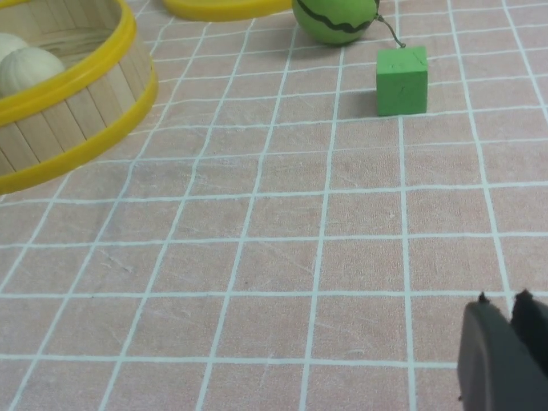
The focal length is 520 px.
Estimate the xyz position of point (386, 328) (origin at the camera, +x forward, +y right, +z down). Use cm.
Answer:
(25.0, 5.5, 6.0)

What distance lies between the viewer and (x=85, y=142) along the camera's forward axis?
401 millimetres

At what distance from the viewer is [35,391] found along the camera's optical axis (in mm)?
265

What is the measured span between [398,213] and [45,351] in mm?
210

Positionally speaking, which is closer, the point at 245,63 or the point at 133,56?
the point at 133,56

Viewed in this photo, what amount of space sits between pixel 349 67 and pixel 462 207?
185 millimetres

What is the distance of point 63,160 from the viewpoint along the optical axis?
1.300ft

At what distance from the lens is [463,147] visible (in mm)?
335

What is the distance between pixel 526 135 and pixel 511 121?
0.057 ft

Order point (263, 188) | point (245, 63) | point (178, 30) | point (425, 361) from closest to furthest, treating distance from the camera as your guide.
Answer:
point (425, 361) → point (263, 188) → point (245, 63) → point (178, 30)

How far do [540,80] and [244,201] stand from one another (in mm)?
232

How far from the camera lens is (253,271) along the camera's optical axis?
11.52 inches

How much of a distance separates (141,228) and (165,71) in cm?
20.7

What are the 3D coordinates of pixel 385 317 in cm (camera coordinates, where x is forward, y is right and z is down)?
(25.4, 5.5, 5.6)

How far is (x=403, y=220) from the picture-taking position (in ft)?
0.981

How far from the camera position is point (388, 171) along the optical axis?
332 mm

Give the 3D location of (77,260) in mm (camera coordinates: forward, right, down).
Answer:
(328, -122, 34)

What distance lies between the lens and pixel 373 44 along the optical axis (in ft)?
1.494

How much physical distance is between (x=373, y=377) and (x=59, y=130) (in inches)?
11.19

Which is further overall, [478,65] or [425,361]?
[478,65]

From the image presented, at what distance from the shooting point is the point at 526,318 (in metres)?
0.097

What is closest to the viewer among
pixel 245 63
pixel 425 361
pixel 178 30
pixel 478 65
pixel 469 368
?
pixel 469 368

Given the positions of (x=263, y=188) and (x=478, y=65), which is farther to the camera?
(x=478, y=65)
